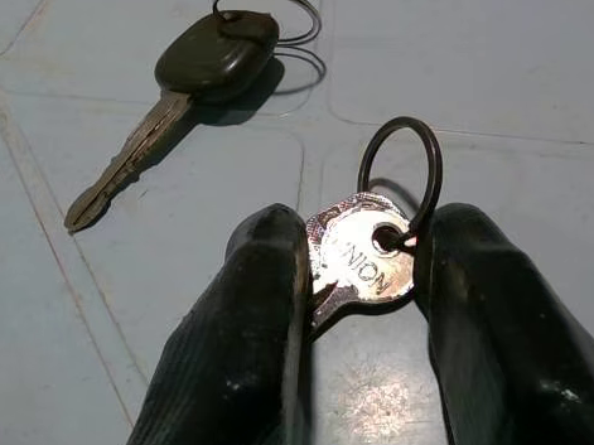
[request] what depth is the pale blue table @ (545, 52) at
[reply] 0.139 meters
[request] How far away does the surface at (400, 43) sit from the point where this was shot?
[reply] 0.149 meters
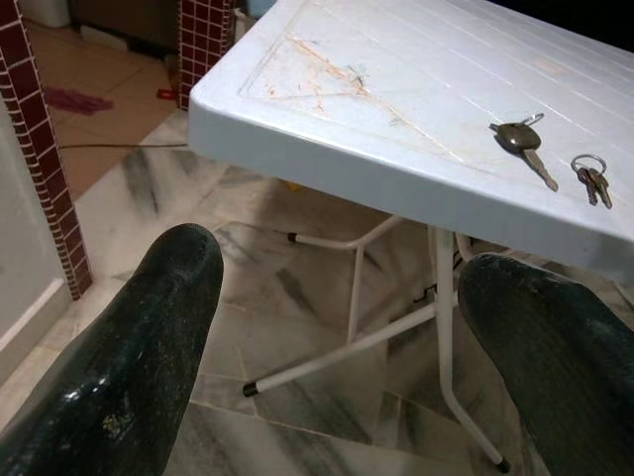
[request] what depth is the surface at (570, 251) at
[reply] 0.311 meters
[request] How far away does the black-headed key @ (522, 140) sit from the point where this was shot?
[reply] 0.345 meters
